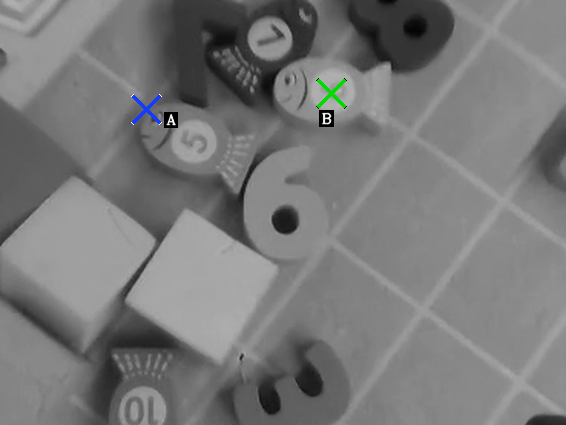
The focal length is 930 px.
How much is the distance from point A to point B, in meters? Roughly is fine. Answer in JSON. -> {"answer_m": 0.06}
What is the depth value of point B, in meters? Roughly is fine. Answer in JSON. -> {"answer_m": 0.32}
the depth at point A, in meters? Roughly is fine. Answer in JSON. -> {"answer_m": 0.33}
